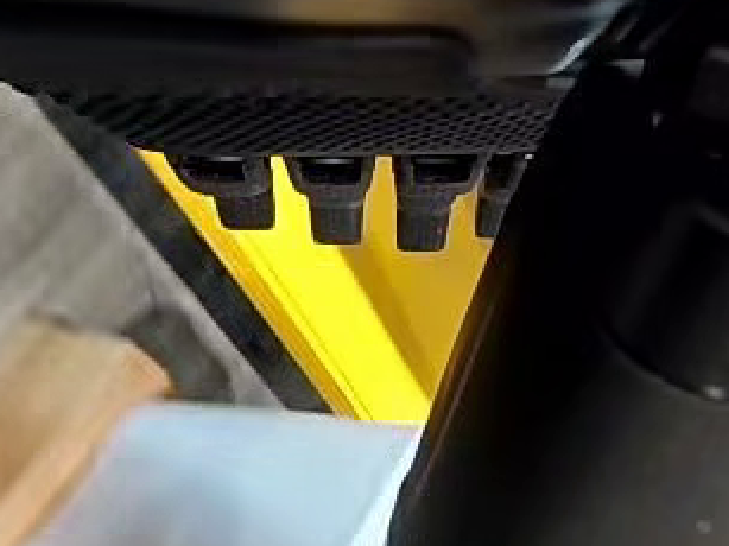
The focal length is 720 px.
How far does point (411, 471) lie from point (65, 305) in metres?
0.782

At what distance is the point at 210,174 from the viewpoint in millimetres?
143

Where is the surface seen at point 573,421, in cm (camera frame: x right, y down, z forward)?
(1.9, 1.3, 6.3)

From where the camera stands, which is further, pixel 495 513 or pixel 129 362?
pixel 129 362

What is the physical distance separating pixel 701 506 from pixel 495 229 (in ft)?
0.365

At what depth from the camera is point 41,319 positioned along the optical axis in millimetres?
775

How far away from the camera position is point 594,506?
0.211 ft

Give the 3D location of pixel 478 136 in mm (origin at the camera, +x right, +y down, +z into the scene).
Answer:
(16, -19, 100)

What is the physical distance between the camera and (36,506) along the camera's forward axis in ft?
1.772

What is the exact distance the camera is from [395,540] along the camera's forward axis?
88 millimetres

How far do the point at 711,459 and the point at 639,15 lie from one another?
0.118 ft

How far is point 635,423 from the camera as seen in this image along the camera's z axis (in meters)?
0.060

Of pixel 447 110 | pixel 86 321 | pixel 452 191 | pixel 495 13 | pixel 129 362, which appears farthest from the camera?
pixel 86 321

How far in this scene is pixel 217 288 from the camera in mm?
952

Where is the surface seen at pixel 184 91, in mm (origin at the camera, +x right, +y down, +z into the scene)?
(-17, -17, 70)

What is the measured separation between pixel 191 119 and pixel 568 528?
0.065 meters

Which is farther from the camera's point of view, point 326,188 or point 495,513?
point 326,188

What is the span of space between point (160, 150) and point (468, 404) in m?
0.058

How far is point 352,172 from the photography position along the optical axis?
16.2cm

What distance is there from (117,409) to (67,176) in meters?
0.315

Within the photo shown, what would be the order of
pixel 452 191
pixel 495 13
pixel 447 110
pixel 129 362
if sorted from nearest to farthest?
pixel 495 13
pixel 447 110
pixel 452 191
pixel 129 362

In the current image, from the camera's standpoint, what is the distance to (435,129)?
0.318ft

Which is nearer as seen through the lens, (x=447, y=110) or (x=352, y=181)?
(x=447, y=110)
